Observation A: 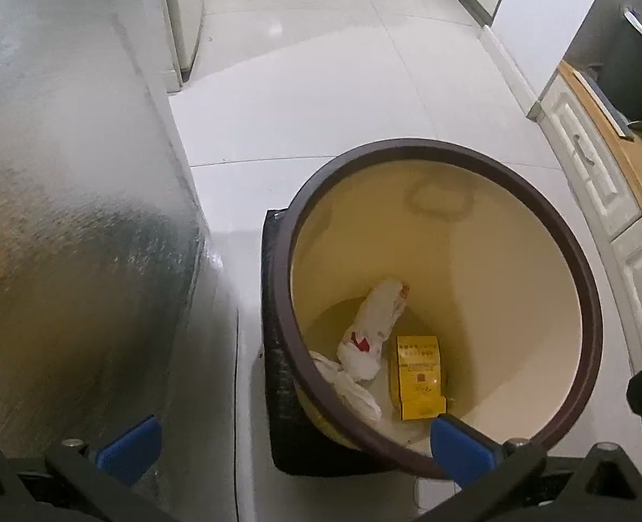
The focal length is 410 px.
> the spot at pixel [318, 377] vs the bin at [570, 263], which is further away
the bin at [570, 263]
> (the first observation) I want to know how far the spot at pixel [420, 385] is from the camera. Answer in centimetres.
about 45.6 cm
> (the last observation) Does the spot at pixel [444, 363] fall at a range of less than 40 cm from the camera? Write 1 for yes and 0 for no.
0
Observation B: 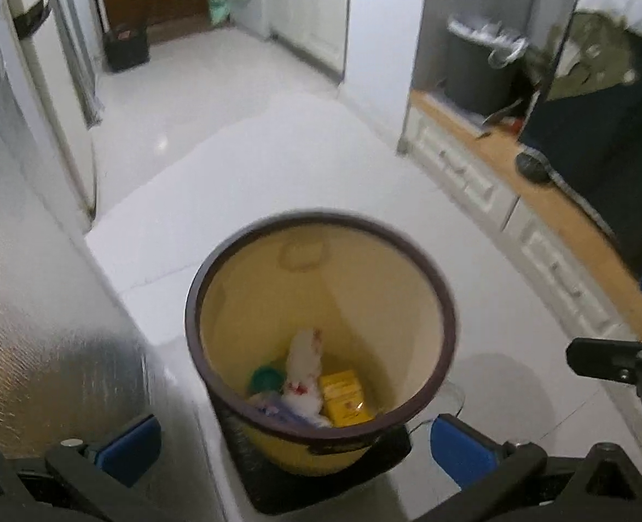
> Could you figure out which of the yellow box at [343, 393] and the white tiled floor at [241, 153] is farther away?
the white tiled floor
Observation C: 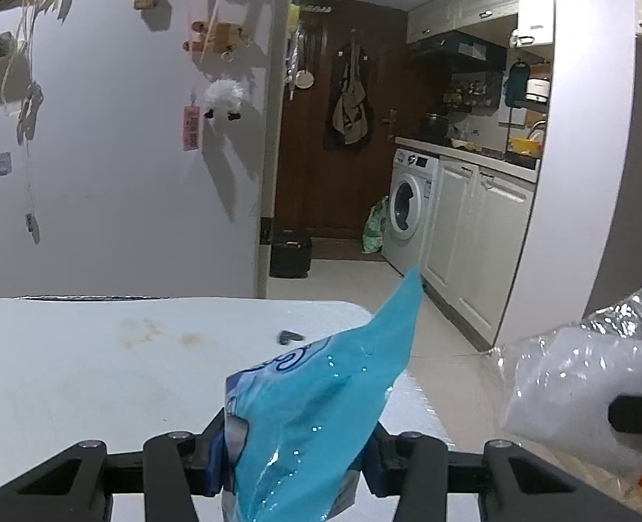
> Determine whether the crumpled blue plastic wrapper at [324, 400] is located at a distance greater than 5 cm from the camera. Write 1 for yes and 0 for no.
1
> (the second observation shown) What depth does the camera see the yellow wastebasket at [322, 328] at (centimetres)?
about 57.4 cm
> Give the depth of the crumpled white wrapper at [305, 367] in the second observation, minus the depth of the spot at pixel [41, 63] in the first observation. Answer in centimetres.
41.6 cm
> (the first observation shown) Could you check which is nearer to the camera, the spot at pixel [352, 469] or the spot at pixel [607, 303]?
the spot at pixel [352, 469]
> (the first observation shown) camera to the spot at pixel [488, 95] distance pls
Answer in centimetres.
about 119.3 cm
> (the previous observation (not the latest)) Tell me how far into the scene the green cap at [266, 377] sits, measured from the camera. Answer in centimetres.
about 57.6 cm
